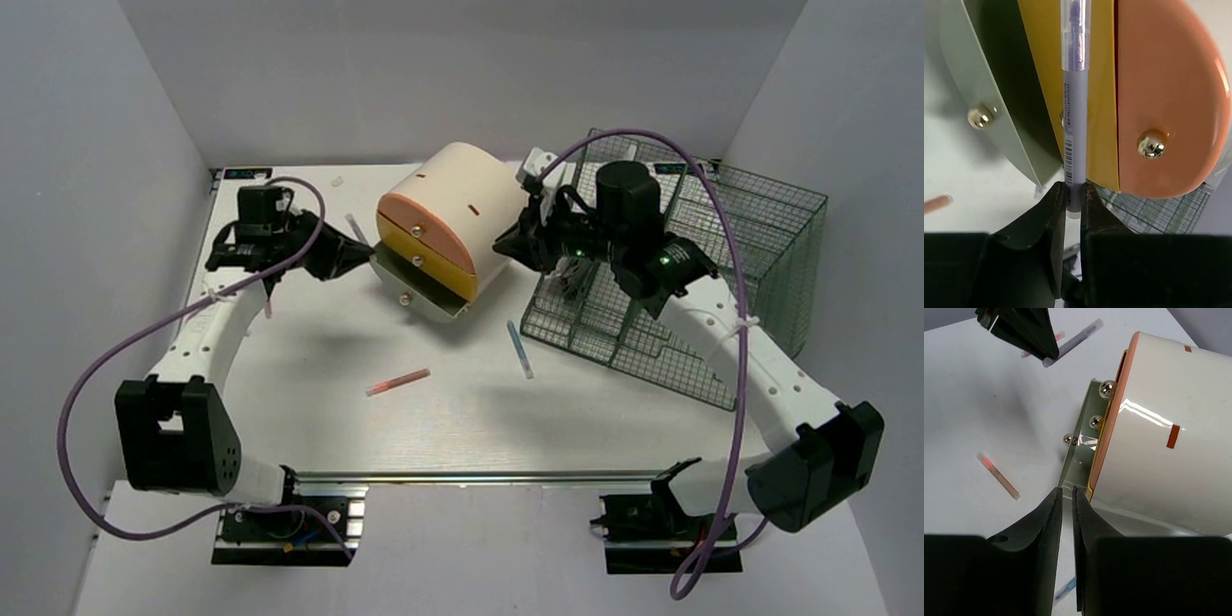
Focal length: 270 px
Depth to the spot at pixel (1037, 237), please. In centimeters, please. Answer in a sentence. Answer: From where the picture was taken, the spot at pixel (1037, 237) is about 7.4 cm away.
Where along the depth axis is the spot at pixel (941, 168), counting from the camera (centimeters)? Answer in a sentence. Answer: From the lens, the spot at pixel (941, 168) is about 31.2 cm away.
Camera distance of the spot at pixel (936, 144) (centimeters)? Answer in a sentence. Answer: The distance from the camera to the spot at pixel (936, 144) comes out to 29.5 cm.
